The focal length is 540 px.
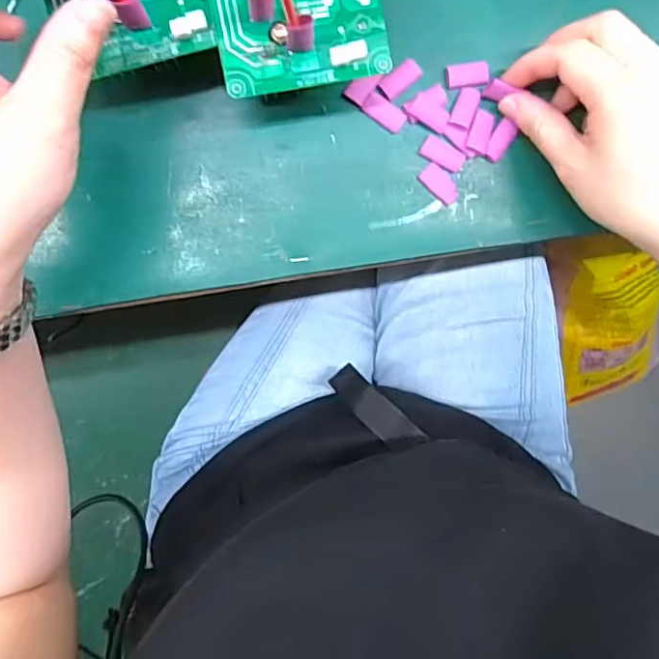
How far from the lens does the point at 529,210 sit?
315 millimetres

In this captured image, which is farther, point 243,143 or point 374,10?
point 243,143

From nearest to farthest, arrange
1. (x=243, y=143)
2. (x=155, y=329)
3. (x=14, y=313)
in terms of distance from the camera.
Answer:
(x=14, y=313) < (x=243, y=143) < (x=155, y=329)

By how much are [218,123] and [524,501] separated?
25.5 cm

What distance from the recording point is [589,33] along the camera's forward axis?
0.846 feet

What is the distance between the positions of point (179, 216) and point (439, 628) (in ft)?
0.755

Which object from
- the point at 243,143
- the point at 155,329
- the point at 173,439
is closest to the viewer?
the point at 243,143

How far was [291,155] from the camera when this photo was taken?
0.300 m

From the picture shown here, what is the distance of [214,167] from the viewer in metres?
0.299

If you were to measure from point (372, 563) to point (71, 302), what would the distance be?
0.682 feet

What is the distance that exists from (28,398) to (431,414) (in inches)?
11.08

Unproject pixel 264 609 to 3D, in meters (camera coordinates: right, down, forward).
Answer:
(-0.024, 0.105, 0.221)

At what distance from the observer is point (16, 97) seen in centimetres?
18.5

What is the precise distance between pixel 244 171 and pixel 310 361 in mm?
229

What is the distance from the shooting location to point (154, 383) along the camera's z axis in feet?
3.645

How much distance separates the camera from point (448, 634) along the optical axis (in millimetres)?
203

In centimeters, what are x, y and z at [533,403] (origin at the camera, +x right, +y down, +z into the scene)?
(18.2, 6.4, 48.9)

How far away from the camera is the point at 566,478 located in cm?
51.4

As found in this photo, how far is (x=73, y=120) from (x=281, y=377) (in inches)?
12.52

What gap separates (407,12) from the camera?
0.300 metres

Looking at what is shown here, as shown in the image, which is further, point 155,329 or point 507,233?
point 155,329

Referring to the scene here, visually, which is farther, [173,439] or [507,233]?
[173,439]

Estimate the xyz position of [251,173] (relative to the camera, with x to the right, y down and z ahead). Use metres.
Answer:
(-0.044, -0.089, 0.301)
